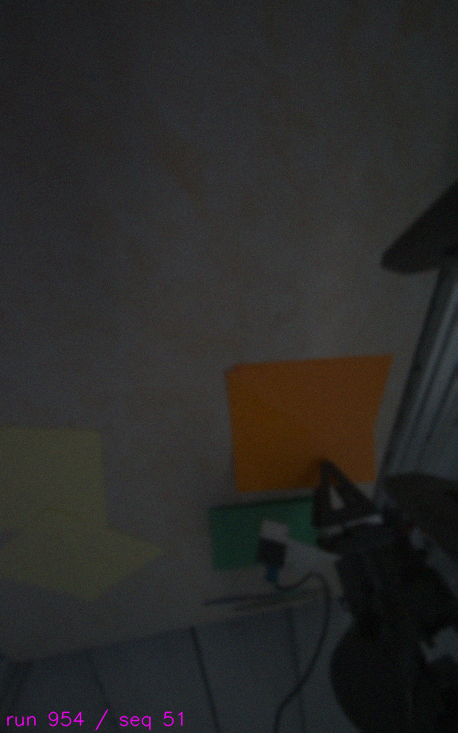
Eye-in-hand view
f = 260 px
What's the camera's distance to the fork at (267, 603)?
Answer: 58.5 centimeters
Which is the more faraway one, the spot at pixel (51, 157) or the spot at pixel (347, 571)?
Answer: the spot at pixel (347, 571)
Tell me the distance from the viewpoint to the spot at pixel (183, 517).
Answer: 41.4 centimeters
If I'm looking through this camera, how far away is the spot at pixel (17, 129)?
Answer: 18.6 centimeters
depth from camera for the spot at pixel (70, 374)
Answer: 27.7 centimeters
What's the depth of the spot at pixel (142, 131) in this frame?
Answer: 19.6 centimeters
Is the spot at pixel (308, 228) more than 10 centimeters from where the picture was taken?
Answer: yes
